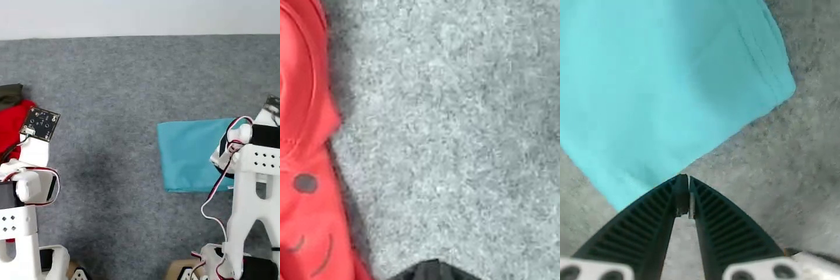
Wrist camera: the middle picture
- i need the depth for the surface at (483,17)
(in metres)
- Approximately 0.233 metres
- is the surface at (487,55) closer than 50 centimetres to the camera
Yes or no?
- Yes
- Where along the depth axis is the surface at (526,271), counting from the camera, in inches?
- Approximately 8.7 inches
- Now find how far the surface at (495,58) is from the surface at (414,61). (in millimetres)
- Approximately 34 millimetres
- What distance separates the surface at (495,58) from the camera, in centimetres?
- Approximately 23.0 centimetres
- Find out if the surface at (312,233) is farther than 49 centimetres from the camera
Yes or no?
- No
